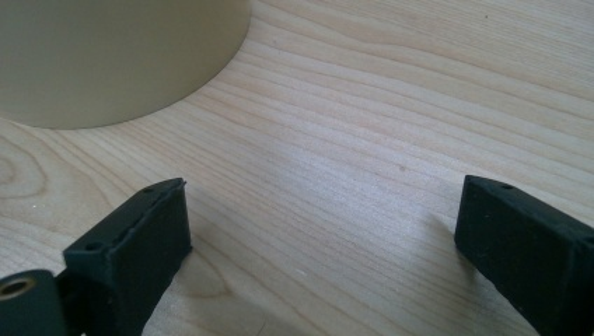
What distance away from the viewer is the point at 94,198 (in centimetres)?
10.5

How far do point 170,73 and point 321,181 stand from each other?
69 mm

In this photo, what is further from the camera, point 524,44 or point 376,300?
point 524,44

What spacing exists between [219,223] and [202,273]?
0.016m

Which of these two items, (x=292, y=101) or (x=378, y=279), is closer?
(x=378, y=279)

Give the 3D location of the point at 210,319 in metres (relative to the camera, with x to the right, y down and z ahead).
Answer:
(-0.025, 0.044, 0.087)

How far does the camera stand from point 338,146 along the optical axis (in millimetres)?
116

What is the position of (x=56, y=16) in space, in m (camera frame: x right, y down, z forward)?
(-0.064, -0.041, 0.081)

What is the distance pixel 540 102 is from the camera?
0.413ft

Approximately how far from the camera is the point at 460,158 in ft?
0.371

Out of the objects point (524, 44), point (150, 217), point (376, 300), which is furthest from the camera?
point (524, 44)

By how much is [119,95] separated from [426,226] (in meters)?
0.117

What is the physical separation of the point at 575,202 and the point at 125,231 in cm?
13.8

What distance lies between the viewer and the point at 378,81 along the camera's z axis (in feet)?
0.429

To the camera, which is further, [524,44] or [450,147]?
[524,44]

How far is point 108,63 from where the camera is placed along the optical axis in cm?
9.8

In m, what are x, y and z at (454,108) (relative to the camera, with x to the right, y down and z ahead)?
(0.065, -0.024, 0.124)

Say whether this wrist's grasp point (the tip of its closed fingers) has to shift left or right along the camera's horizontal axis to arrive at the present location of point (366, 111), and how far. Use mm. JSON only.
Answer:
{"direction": "right", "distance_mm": 19}

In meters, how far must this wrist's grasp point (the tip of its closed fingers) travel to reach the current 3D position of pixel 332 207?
0.012

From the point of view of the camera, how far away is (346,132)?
4.67 inches

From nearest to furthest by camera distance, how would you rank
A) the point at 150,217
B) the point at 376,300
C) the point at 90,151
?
the point at 150,217 < the point at 376,300 < the point at 90,151

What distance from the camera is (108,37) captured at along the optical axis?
91 millimetres

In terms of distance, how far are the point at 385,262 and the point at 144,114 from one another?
0.106 m

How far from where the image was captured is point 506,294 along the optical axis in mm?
69

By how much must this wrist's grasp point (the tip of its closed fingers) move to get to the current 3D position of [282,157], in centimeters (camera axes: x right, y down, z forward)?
(-1.4, -1.0, 0.1)

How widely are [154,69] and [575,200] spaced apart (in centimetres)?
15.5

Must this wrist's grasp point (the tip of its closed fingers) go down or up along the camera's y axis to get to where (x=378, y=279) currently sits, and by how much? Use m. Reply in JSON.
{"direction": "down", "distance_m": 0.028}
